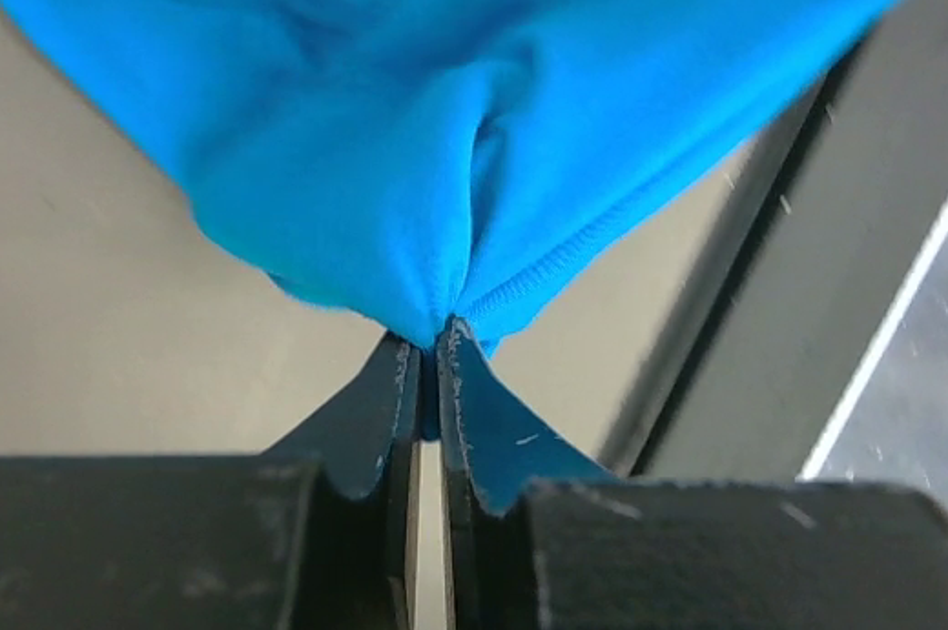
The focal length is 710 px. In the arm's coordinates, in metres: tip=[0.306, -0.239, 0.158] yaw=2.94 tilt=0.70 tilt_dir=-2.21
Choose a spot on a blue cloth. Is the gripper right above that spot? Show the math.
Blue cloth: at (422, 57)
Spot straight below the gripper: (308, 207)
Error right in the image ~ 0.035 m
Error up in the image ~ 0.057 m
Image right, in the arm's axes = (cos(yaw), sin(yaw)) = (cos(2.94), sin(2.94)) = (-0.980, 0.200)
Image up, in the arm's axes = (-sin(yaw), cos(yaw)) = (-0.200, -0.980)
Move = error right * image right + error up * image up = 0.035 * (-0.980, 0.200) + 0.057 * (-0.200, -0.980) = (-0.046, -0.049) m
New position = tip + move = (0.306, -0.239) + (-0.046, -0.049) = (0.260, -0.288) m
Distance to move = sqrt((-0.046)**2 + (-0.049)**2) = 0.067 m
Lined up (within 0.02 m)? 0.067 >= 0.02, so no
